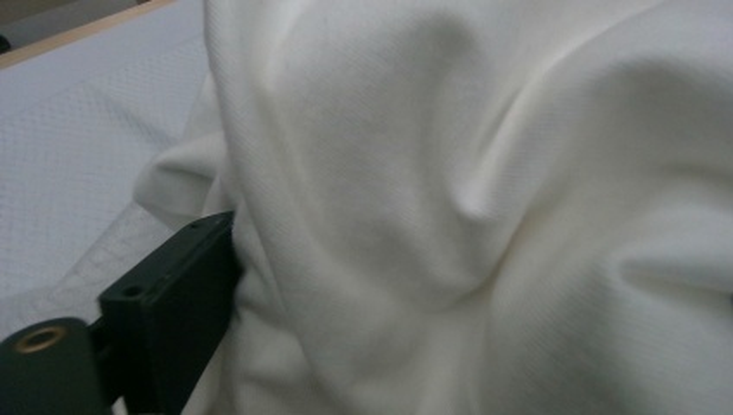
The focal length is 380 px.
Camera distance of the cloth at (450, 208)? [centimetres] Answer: 7.0 cm
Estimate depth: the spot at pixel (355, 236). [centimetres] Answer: 7.3 cm
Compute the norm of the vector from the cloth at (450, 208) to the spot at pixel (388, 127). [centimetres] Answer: 1.9 cm
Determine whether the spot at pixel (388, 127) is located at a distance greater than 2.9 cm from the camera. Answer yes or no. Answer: yes
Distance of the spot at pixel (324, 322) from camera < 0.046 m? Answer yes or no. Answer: no
